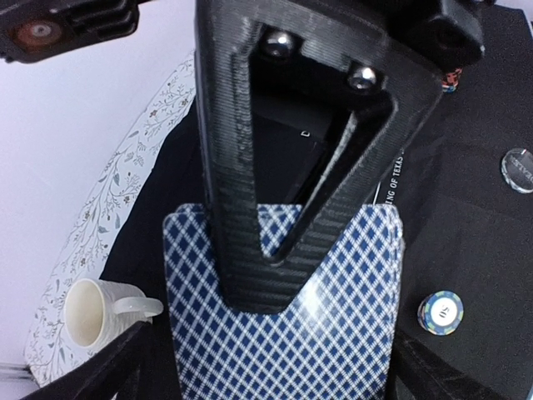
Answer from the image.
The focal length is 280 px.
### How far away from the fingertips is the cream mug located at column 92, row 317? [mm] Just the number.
351

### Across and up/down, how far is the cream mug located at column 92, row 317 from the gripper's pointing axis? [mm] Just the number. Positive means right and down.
(-241, 203)

